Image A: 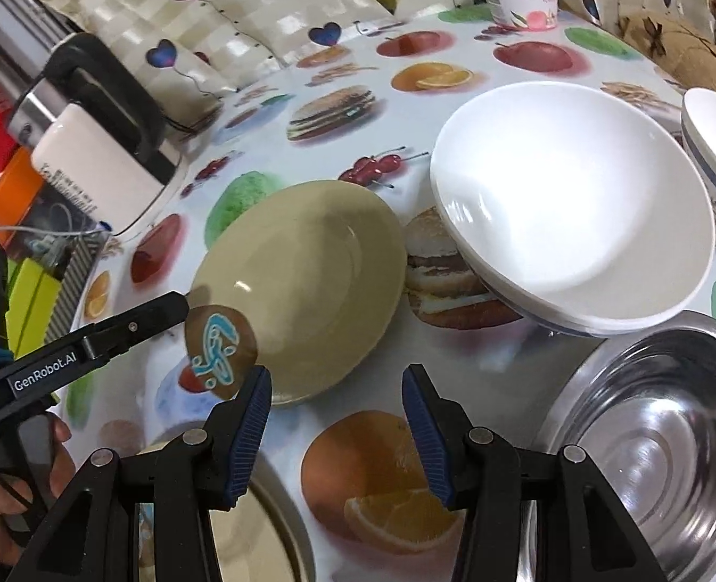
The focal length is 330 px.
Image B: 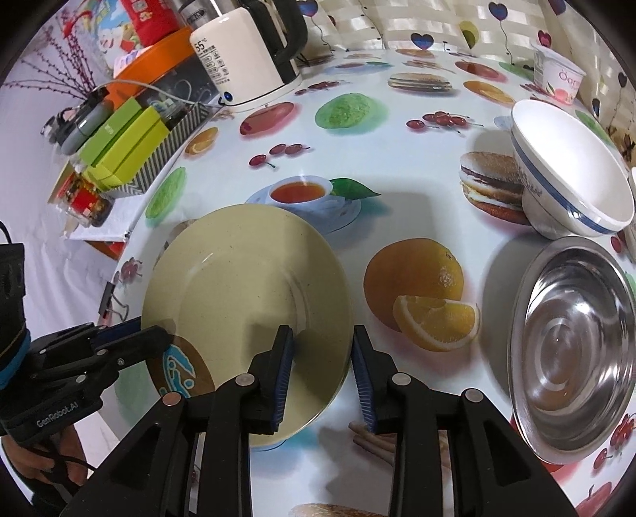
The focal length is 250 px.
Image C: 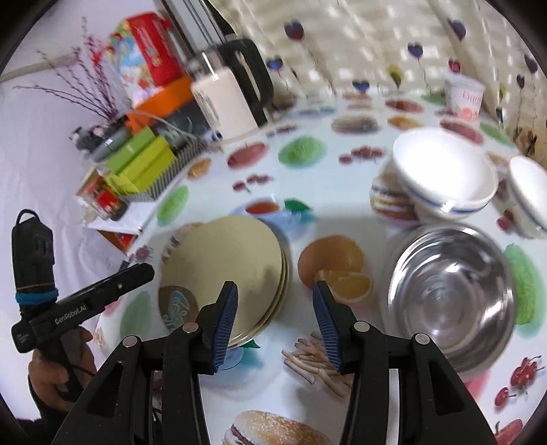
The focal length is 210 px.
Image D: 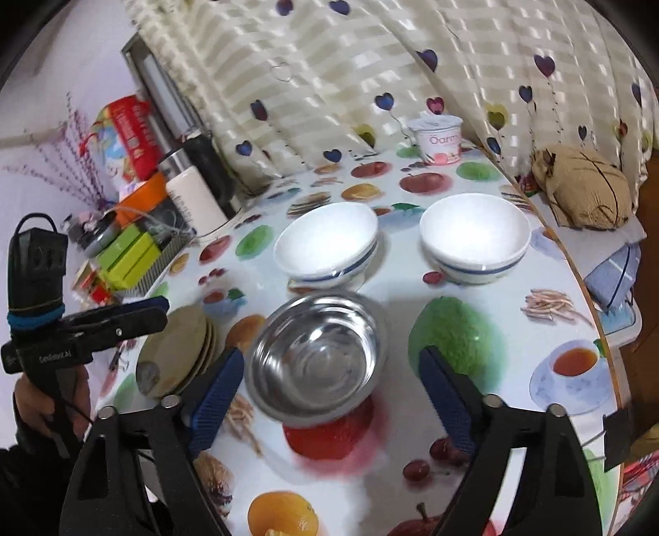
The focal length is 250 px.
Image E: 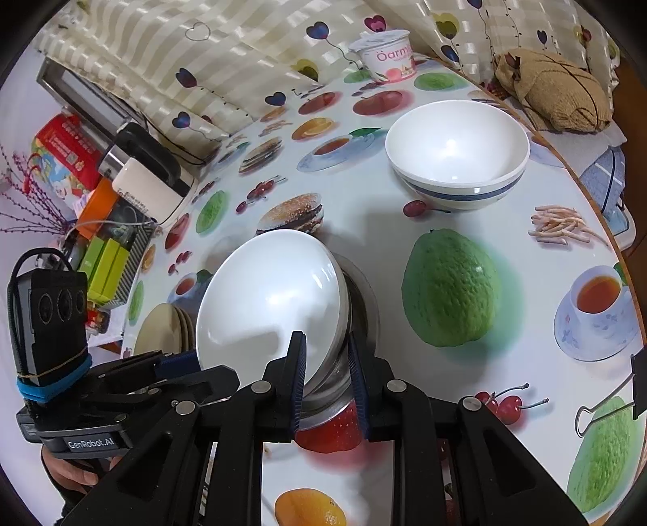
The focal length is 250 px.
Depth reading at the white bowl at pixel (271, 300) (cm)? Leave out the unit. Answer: 18.8
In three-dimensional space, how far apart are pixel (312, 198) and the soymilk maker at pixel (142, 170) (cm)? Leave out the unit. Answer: 39.6
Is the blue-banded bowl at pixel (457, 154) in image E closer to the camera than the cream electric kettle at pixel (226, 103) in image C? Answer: Yes.
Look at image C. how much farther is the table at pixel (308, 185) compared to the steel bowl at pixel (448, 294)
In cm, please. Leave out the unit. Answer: 14.9
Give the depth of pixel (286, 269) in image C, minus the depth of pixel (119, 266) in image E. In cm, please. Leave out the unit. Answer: -29.3
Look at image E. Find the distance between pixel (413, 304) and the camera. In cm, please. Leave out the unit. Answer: 17.0
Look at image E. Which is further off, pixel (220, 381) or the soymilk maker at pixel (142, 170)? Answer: soymilk maker at pixel (142, 170)
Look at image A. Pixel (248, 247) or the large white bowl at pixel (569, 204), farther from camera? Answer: pixel (248, 247)
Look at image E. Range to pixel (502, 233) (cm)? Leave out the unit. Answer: 15.4
